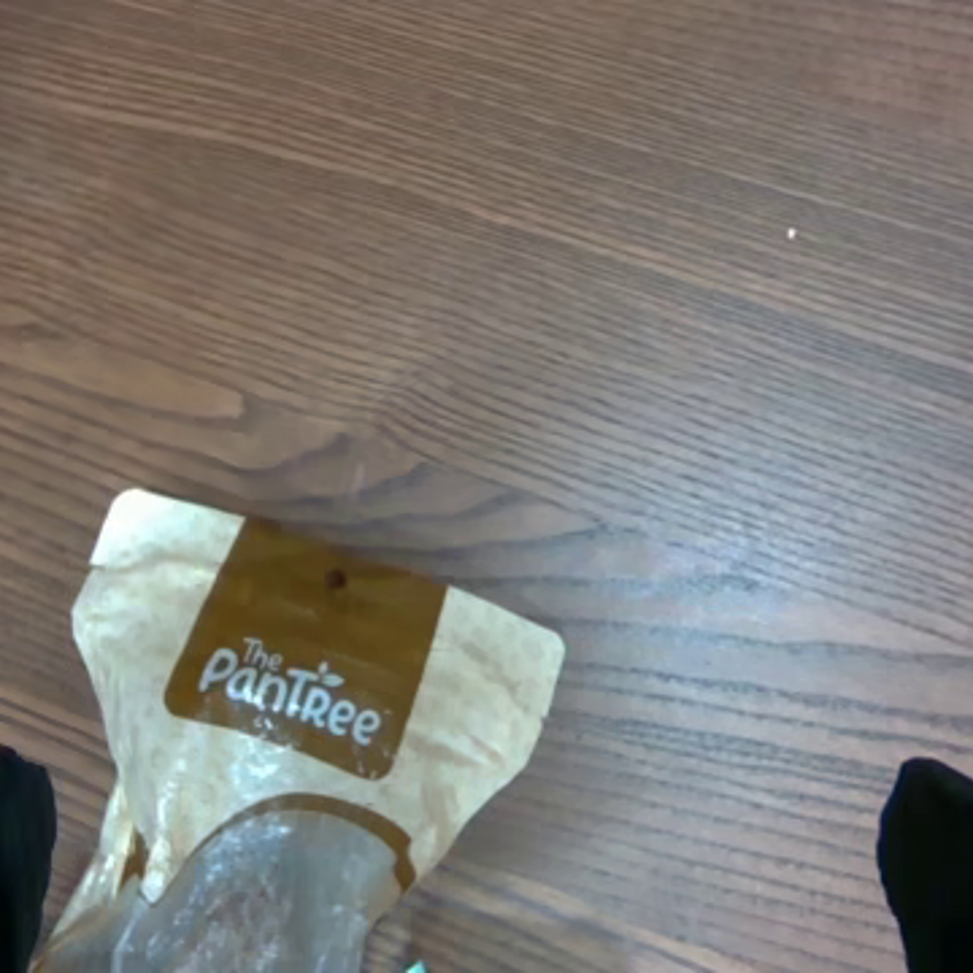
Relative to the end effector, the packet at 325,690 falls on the left.
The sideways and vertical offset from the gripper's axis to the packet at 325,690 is 3.7 centimetres to the left and 9.1 centimetres down.
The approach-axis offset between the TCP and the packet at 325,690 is 13.0 centimetres.
